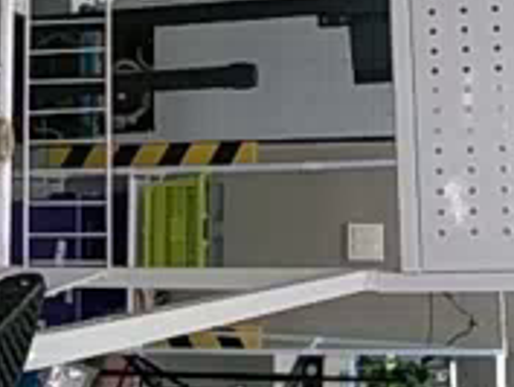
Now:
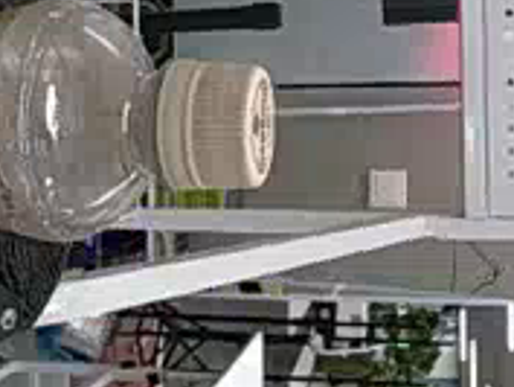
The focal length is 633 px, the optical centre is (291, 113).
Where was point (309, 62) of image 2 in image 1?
[285, 119]
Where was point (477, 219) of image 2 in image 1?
[411, 274]
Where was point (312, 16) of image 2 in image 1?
[286, 75]
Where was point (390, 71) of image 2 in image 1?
[365, 125]
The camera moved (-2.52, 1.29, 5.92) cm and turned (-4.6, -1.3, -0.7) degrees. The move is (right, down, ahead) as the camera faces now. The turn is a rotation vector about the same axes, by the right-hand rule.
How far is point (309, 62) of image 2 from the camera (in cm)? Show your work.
Match in image 1: (285, 119)
Lens distortion: small
Without the rotation = (285, 119) rotated by (4.6, 1.3, 0.7) degrees = (300, 68)
Parallax in x = 300 − 309 = -9 px, too small to triangulate
Depth by eye ≈ 214.3 cm
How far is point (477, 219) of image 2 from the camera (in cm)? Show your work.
Match in image 1: (411, 274)
Lens distortion: small
Without the rotation = (411, 274) rotated by (4.6, 1.3, 0.7) degrees = (422, 223)
Parallax in x = 422 − 477 = -55 px
Pixels from centre = 422 − 291 = 131 px
Depth = (focal length × move right − pixels from centre × move ahead) ÷ parallax = (633 × (-2.52) − 131 × 5.92) ÷ (-55) = (-1595.16 − 775.52) ÷ (-55) = -2370.68 ÷ (-55) = 43.1 cm
